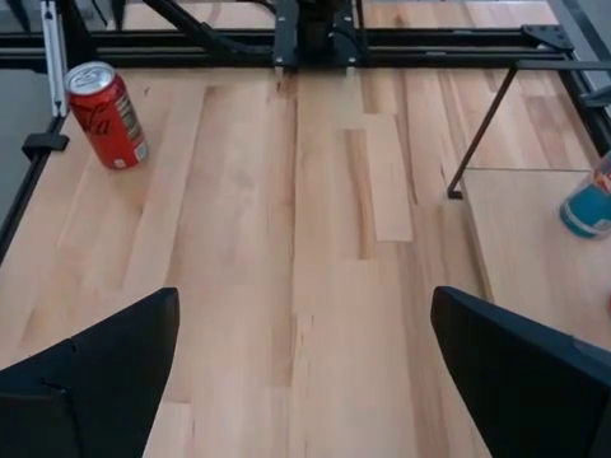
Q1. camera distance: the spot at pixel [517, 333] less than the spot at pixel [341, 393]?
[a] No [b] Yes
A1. b

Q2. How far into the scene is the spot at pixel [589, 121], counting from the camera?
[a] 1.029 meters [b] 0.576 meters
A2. b

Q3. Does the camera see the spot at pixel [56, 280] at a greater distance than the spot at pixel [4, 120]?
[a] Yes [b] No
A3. b

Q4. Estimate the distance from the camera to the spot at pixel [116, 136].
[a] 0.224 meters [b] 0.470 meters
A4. b

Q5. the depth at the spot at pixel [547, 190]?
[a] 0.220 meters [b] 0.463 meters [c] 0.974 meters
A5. b

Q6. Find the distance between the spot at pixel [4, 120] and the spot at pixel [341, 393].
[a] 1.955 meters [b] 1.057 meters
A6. a

